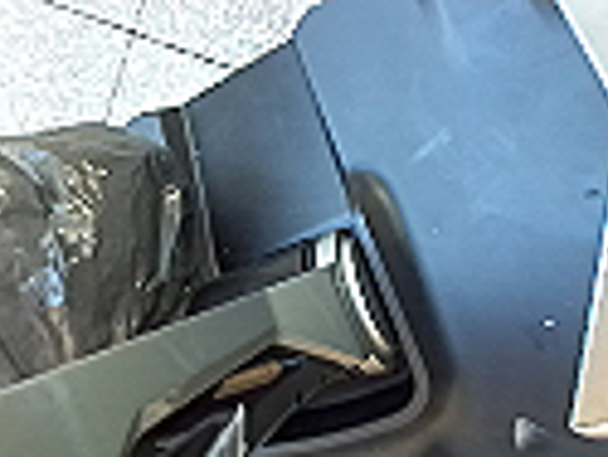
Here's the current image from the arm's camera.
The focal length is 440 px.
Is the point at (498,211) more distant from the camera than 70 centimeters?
No
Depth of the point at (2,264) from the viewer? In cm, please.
The camera is 27.2 centimeters from the point at (2,264).
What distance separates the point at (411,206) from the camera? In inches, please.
The camera is 15.7 inches from the point at (411,206).
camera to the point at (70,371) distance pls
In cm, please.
It's about 14.3 centimeters away.
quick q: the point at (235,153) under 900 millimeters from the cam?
Yes
